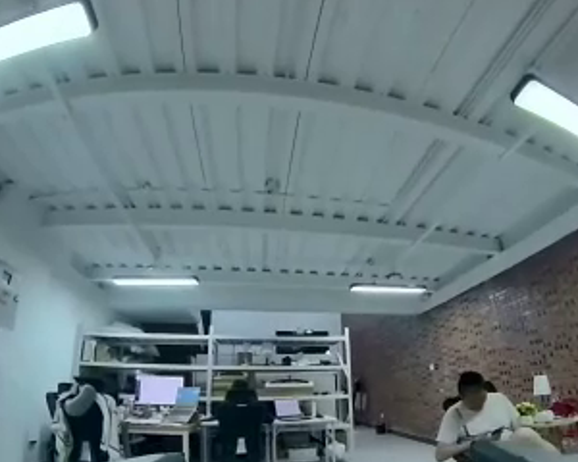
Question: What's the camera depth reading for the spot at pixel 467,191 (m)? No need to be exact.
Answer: 2.6

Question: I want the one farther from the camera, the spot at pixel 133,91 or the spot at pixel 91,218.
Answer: spot at pixel 91,218

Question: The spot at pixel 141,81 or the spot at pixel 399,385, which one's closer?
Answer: spot at pixel 141,81

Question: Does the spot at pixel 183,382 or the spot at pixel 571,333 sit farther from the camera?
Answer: spot at pixel 183,382

